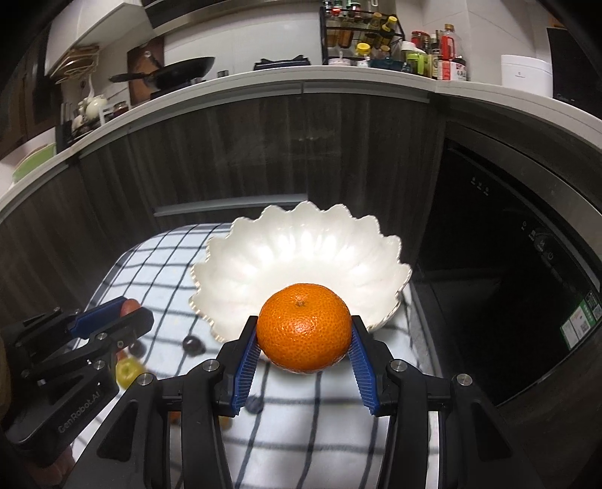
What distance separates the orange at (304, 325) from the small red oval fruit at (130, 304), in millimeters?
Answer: 141 mm or so.
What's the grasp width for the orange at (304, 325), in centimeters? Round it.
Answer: 4 cm, roughly.
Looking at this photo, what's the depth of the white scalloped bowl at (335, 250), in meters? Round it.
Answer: About 0.39 m from the camera.
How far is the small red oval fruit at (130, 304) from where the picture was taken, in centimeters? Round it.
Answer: Estimated at 14 cm.
